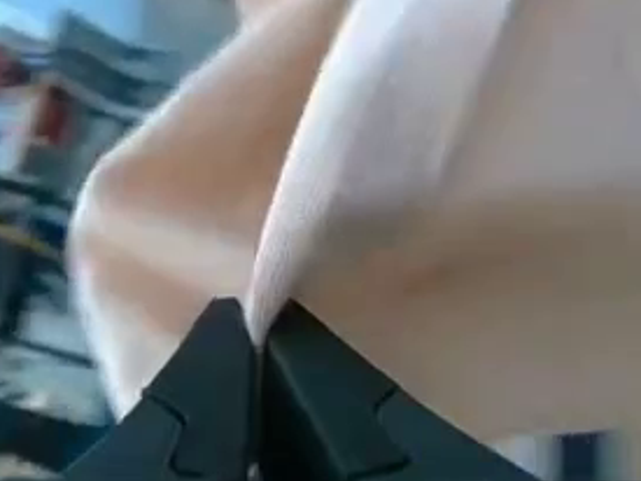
> Which is nearer to the camera, would you say: point (x=395, y=232) or point (x=22, y=159)?
A. point (x=395, y=232)
B. point (x=22, y=159)
A
> camera to point (x=40, y=120) distance pls
A. 1.95 m
B. 3.45 m
B
> How far from the camera would you say point (x=203, y=330) is?
A. 0.15 m
B. 0.24 m
C. 0.05 m
D. 0.09 m
D
> Report the depth value at point (x=40, y=136).
A. 1.70 m
B. 3.42 m
B
> What distance is point (x=78, y=1) from the camera at?
A. 2.13 m
B. 0.71 m
C. 1.23 m
D. 3.69 m
D
